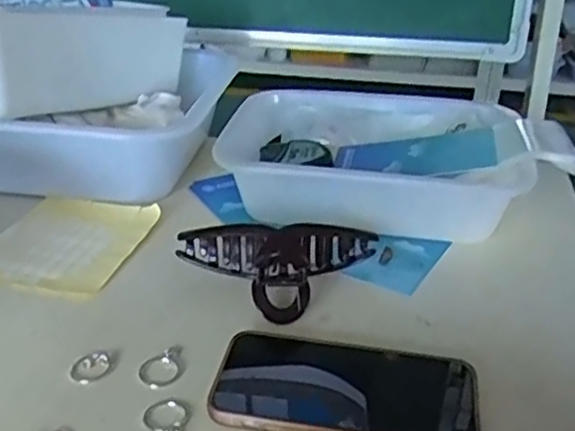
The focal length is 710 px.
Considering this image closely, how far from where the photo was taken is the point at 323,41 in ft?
3.085

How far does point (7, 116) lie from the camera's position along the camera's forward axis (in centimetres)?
54.9

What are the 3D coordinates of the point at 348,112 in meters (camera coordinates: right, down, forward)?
(0.059, -0.099, 0.686)

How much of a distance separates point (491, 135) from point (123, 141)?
12.16 inches

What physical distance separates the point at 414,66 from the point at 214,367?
61.0 centimetres

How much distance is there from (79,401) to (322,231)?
0.203 meters

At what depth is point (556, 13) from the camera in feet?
2.705

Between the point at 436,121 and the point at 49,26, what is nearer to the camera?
the point at 49,26

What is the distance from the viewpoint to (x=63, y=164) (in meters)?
0.594

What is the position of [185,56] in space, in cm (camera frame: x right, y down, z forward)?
(-11.1, -17.3, 77.1)

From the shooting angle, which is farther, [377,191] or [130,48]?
[130,48]

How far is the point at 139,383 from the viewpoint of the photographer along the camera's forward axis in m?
0.420

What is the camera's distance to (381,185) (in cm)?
53.9

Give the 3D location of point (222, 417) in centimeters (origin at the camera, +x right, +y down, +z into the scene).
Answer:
(-3.5, 11.1, 38.9)

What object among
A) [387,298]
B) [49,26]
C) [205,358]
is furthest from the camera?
[49,26]

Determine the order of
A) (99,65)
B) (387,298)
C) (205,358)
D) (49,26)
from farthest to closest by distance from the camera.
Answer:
(99,65) → (49,26) → (387,298) → (205,358)

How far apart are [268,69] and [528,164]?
511mm

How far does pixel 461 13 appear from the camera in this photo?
97.0 cm

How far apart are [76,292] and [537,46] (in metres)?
0.636

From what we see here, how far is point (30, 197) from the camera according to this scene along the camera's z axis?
25.14 inches

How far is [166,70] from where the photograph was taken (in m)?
0.718

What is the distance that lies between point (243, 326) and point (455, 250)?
8.00 inches
